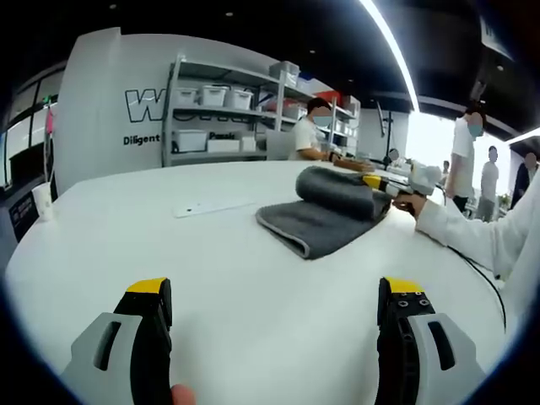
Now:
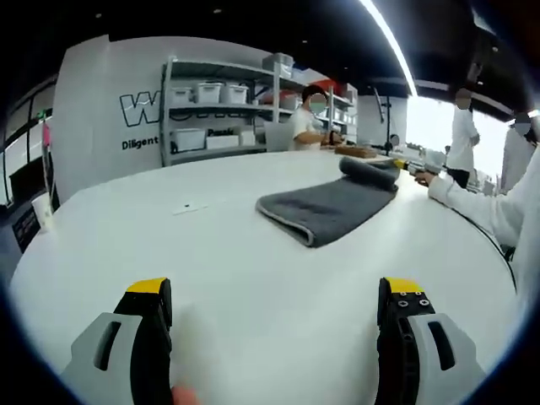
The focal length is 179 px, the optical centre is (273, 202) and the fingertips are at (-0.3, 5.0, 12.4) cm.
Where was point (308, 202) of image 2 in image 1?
[306, 216]
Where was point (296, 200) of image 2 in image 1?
[295, 213]
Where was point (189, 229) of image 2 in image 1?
[190, 233]
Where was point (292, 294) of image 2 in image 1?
[288, 302]
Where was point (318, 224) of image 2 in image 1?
[314, 237]
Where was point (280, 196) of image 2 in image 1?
[279, 207]
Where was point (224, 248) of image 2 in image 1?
[224, 254]
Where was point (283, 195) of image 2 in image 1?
[282, 207]
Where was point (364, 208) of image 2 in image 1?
[358, 224]
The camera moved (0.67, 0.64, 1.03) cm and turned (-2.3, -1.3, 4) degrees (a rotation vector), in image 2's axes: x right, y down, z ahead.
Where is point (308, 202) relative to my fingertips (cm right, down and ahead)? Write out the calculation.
Same point in image 1: (306, 216)
Lens distortion: small
Corrected for the turn = (306, 216) rotated by (2.3, 1.3, -4) degrees = (311, 206)
Shift in y = 206 - 202 = 4 px, too small to triangulate
Depth by eye ≈ 31.0 cm
Right of the camera = (x - centre x) * depth / focal length = (308 - 273) * 31.0 / 179 = 6.1 cm
Down from the camera = (y - centre y) * depth / focal length = (202 - 202) * 31.0 / 179 = 0.0 cm
Offset = (right, down, depth) - fingertips = (6.1, 0.0, 31.0) - (-0.3, 5.0, 12.4) = (6.4, -5.0, 18.6) cm
Would the fingertips close on that exact spot? no
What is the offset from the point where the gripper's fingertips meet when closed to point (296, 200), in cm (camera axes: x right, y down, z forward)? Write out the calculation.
Same point in image 1: (295, 213)
Lens distortion: small
Corrected for the turn = (295, 213) rotated by (2.3, 1.3, -4) degrees = (300, 204)
Shift in x = 300 - 296 = 4 px, too small to triangulate
Depth by eye ≈ 32.1 cm
Right of the camera = (x - centre x) * depth / focal length = (296 - 273) * 32.1 / 179 = 4.1 cm
Down from the camera = (y - centre y) * depth / focal length = (200 - 202) * 32.1 / 179 = -0.4 cm
Offset = (right, down, depth) - fingertips = (4.1, -0.4, 32.1) - (-0.3, 5.0, 12.4) = (4.4, -5.4, 19.7) cm
Would the fingertips close on that exact spot? no
